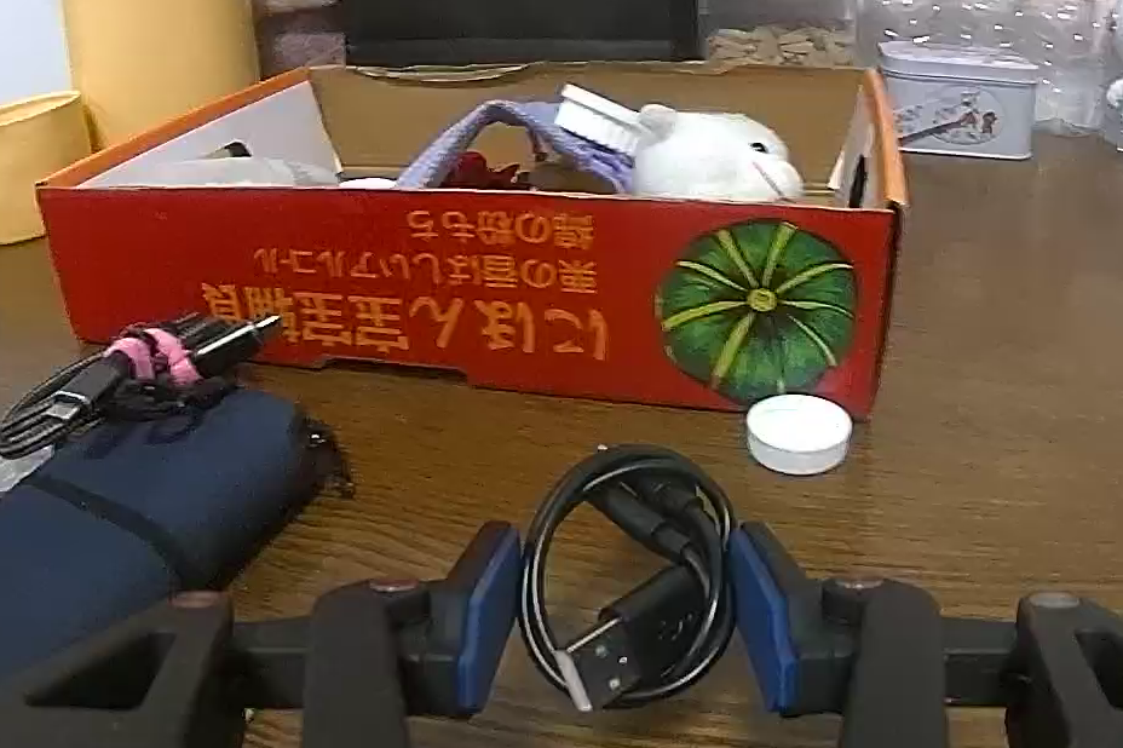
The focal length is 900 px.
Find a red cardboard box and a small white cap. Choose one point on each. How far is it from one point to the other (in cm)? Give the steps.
Red cardboard box: pixel (541, 292), depth ≈ 27.4 cm
Small white cap: pixel (796, 433), depth ≈ 25.4 cm
Difference across the image ≈ 8.5 cm
Depth difference = 27.4 − 25.4 = 2.0 cm
Distance = √(difference across the image² + depth difference²) = √(8.5² + 2.0²) = 8.7 cm
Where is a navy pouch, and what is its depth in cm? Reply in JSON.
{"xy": [144, 510], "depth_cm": 19.7}
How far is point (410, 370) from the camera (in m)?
0.308
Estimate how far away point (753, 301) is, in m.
0.260
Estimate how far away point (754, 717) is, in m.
0.175
